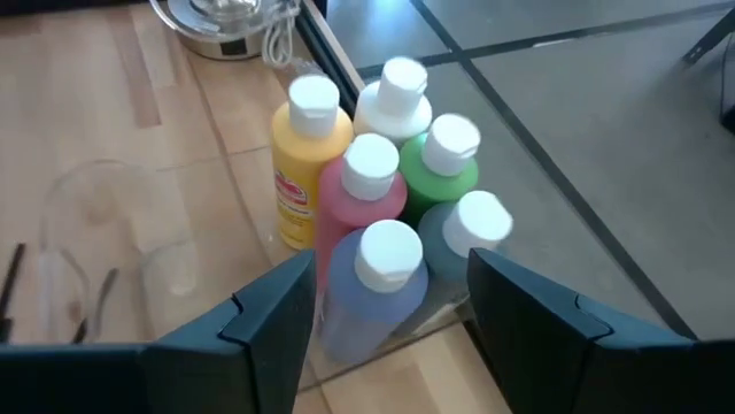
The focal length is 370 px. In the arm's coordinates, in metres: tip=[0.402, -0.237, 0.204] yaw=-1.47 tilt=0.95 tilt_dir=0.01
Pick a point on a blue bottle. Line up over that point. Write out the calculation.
Blue bottle: pixel (385, 276)
Spot straight below the gripper: (346, 378)
Gap right in the picture ≈ 0.004 m
Gap up in the picture ≈ 0.016 m
Picture right, in the arm's axes = (cos(yaw), sin(yaw)) = (cos(-1.47), sin(-1.47)) = (0.101, -0.995)
Picture up, in the arm's axes = (-sin(yaw), cos(yaw)) = (0.995, 0.101)
Move = gap right × picture right + gap up × picture up = 0.004 × (0.101, -0.995) + 0.016 × (0.995, 0.101) = (0.016, -0.002) m
Goal = tip + move = (0.402, -0.237) + (0.016, -0.002) = (0.418, -0.239) m
Distance to move = √(0.016² + (-0.002)²) = 0.016 m
Lined up before moving (within 0.02 m)? 0.016 < 0.02, so yes
